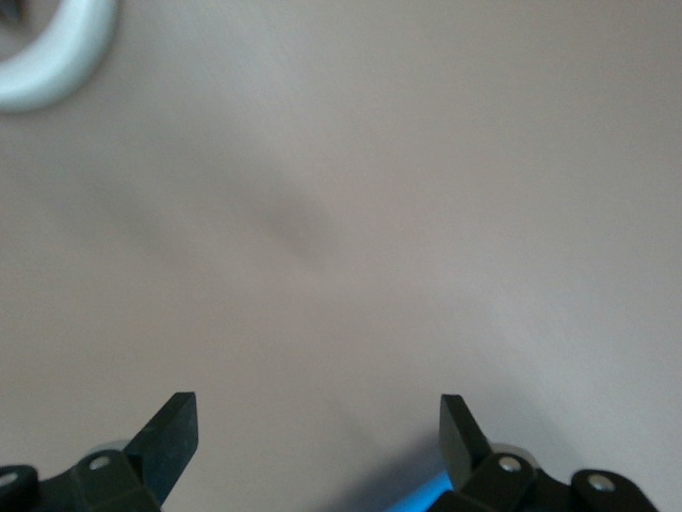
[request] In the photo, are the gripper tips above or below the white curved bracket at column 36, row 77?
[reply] Below.
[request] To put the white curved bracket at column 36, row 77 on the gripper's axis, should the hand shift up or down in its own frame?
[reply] Up.
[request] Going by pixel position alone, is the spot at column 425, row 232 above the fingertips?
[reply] Yes.
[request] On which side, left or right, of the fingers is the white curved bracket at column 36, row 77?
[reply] Left.
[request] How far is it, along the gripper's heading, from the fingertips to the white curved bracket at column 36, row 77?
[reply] Roughly 98 mm.
